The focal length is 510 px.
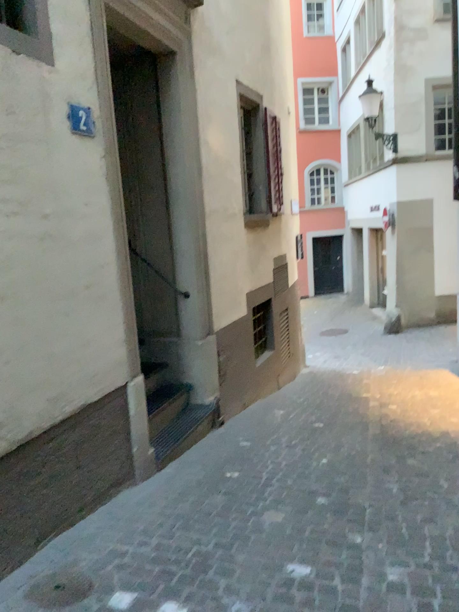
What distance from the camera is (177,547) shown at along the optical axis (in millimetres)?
2527

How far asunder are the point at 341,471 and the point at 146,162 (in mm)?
2915

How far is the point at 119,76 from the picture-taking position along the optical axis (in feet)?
14.1

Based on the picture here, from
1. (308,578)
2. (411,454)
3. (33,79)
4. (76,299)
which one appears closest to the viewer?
(308,578)

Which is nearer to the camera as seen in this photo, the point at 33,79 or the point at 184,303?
the point at 33,79

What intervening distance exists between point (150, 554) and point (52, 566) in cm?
45

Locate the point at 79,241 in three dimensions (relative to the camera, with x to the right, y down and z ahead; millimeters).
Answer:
(-830, -321, 2811)

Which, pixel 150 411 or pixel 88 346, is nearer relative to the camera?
pixel 88 346

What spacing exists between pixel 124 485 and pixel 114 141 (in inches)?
86.1

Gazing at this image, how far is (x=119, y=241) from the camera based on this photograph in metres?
3.22

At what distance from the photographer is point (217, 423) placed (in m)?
4.69

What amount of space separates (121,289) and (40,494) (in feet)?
4.31

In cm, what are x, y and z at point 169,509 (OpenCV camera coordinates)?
(-34, 122, 293)

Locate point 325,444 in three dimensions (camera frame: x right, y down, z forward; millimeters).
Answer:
(811, 1220, 4250)

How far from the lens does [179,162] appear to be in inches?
170

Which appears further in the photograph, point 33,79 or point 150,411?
point 150,411

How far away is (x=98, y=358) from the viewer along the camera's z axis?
9.73 ft

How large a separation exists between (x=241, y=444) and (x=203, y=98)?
3028mm

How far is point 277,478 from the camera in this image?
347 centimetres

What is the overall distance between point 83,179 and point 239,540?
212cm

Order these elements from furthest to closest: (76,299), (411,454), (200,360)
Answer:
(200,360) > (411,454) > (76,299)

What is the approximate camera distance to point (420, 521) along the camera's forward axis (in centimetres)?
286

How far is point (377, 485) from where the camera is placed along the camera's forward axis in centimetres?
340
